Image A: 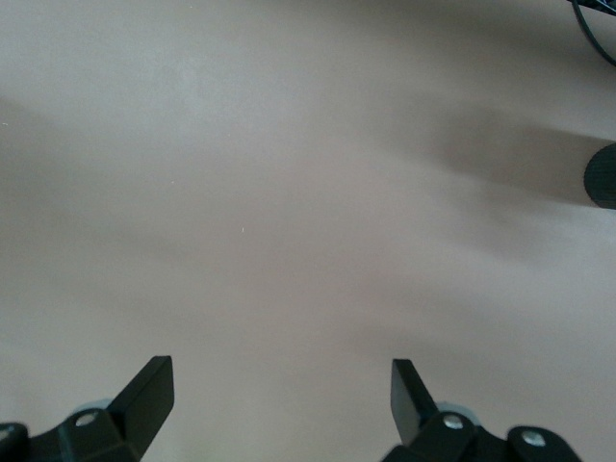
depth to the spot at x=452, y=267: 57 centimeters.
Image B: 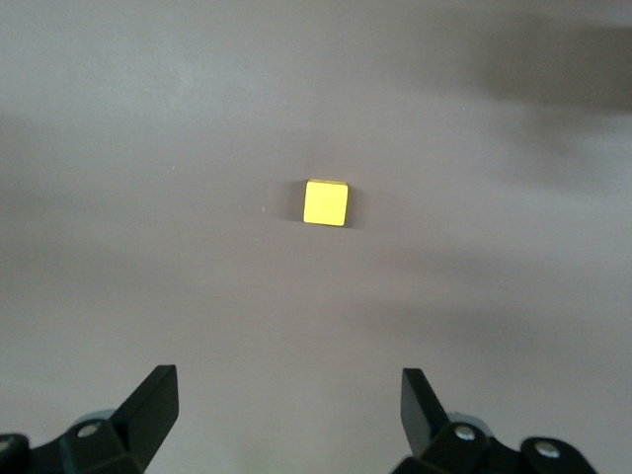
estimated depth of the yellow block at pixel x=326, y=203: 46 centimeters.
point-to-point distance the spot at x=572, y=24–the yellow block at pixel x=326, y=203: 36 centimeters.
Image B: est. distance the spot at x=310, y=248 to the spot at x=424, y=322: 19 centimeters.
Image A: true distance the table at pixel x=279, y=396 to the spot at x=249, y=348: 10 centimeters.
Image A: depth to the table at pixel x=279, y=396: 62 centimeters.
